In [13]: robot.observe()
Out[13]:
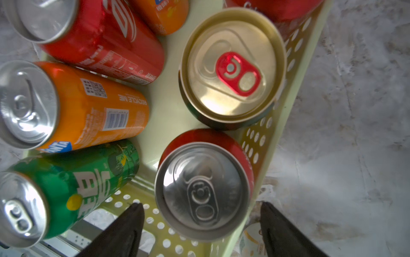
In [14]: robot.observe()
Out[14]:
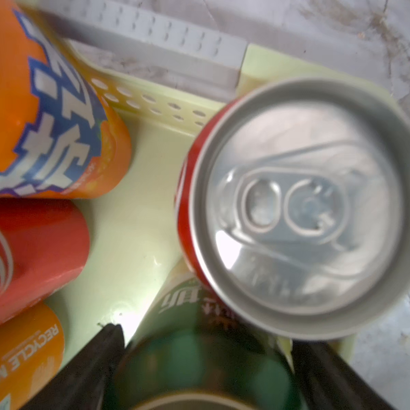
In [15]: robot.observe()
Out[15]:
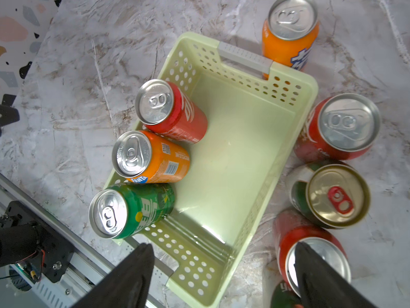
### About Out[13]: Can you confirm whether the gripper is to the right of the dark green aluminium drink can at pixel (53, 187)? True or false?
True

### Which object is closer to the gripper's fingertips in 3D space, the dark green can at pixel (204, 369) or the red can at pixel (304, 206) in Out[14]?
dark green can

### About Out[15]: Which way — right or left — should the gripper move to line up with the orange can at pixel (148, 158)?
left

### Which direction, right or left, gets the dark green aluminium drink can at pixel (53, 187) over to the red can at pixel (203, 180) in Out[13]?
right

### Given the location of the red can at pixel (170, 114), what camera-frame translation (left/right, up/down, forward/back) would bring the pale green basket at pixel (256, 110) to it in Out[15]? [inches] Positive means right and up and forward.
[-4.7, -1.0, -3.7]

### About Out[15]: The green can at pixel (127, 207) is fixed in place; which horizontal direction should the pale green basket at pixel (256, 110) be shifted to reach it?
left

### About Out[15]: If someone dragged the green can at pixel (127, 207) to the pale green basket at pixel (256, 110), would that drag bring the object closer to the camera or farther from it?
farther

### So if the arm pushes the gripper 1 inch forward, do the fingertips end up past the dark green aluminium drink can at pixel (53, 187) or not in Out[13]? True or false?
True

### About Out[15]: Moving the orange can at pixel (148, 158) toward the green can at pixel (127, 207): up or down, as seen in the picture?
down

